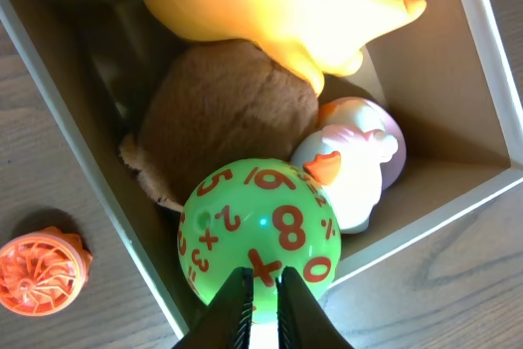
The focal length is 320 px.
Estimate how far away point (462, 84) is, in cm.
17.3
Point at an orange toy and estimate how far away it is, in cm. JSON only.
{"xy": [40, 268], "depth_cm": 19.2}
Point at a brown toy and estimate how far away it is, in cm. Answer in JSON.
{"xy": [232, 111], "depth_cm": 14.8}
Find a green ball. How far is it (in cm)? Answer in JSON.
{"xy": [259, 221], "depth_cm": 10.7}
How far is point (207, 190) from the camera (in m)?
0.12
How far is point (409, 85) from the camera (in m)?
0.21
